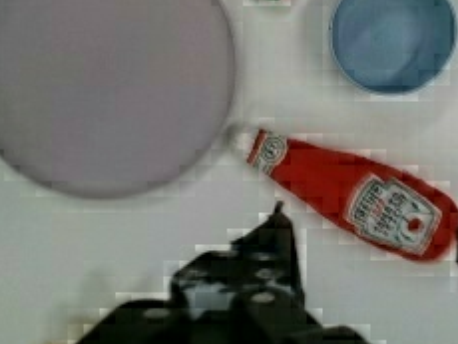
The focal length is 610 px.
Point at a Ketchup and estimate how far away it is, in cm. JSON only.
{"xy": [381, 203], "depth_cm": 51.5}
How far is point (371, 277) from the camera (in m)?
0.555
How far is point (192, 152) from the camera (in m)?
0.534
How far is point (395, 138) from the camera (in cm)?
55.3
